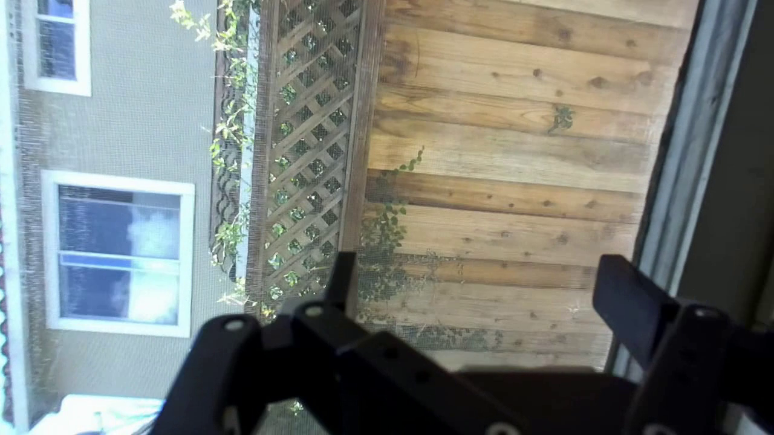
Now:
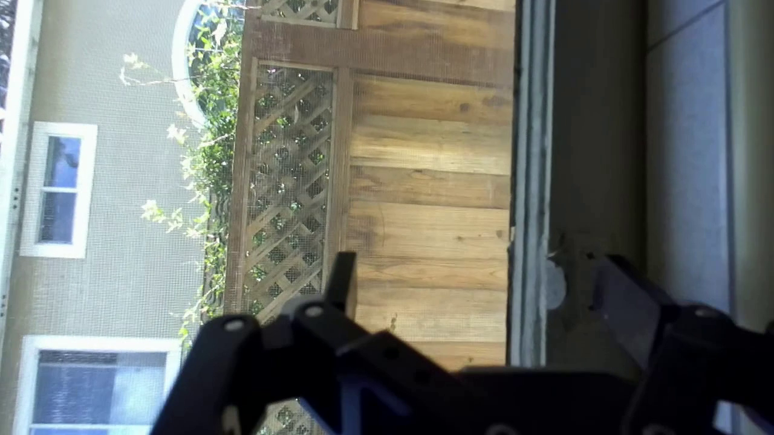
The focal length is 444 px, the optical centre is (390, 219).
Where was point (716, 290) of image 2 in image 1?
out of view
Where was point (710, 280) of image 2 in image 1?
out of view
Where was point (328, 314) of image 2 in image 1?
on the gripper
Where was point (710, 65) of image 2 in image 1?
out of view
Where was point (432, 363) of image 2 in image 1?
on the gripper
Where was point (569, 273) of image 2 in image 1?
moved
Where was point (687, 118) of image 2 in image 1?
out of view
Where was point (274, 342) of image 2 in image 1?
on the gripper
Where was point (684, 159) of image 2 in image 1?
out of view
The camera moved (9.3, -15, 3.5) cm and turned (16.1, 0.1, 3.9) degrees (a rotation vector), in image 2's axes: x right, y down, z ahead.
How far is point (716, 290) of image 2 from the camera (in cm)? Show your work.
In image 1: out of view, so can't triangulate
Estimated depth ≈ 15.0 cm
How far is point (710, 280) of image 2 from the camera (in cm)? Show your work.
In image 1: out of view, so can't triangulate
Estimated depth ≈ 15.2 cm
